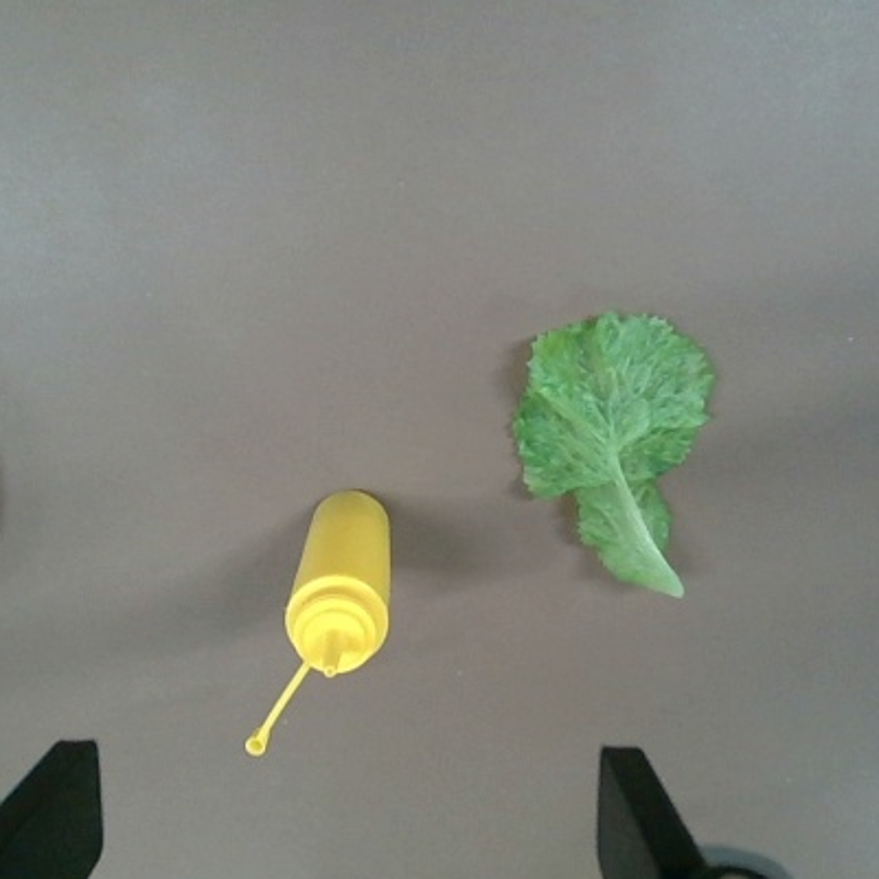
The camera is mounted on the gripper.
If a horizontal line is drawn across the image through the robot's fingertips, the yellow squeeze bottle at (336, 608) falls above it.
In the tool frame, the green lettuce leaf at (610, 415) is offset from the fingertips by 127 mm to the right, 46 mm up and 328 mm forward.
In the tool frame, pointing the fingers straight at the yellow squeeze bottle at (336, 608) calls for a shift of 22 mm to the left and 33 mm down.
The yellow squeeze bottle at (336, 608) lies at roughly 383 mm from the camera.
